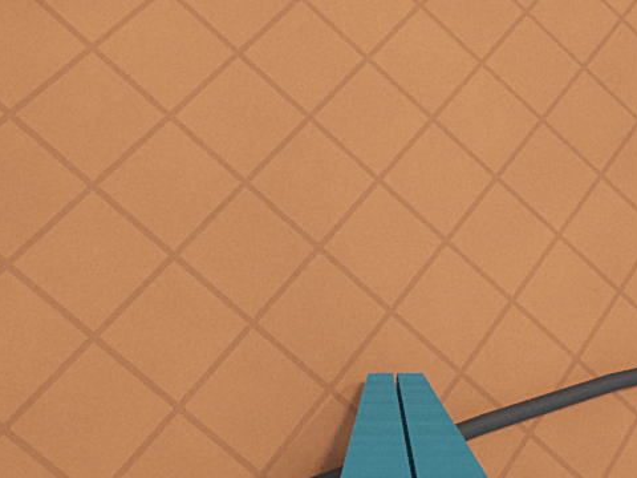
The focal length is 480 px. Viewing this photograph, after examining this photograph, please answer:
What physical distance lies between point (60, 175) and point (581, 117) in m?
0.12

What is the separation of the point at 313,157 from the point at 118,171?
40 mm

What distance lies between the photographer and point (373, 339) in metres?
0.10

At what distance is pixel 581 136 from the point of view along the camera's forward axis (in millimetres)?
119

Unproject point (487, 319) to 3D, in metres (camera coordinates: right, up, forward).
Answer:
(0.039, -0.018, 0.108)

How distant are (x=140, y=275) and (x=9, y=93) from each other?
44 millimetres

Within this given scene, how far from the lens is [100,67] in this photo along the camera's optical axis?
10.4cm

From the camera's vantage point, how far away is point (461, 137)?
0.374ft

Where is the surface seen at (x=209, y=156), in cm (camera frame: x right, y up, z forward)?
(-2.3, 1.8, 10.4)

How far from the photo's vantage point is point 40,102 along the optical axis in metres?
0.10

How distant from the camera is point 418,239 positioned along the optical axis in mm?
108

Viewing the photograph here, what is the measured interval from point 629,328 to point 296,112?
9.5 cm

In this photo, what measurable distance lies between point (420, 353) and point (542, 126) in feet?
0.21

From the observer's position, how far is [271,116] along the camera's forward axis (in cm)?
10.8

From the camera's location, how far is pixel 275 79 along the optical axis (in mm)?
109

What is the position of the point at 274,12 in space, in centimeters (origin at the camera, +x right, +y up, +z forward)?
(-1.0, 5.2, 11.2)

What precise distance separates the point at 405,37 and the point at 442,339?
7.2 centimetres

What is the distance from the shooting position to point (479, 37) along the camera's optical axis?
11.9 centimetres
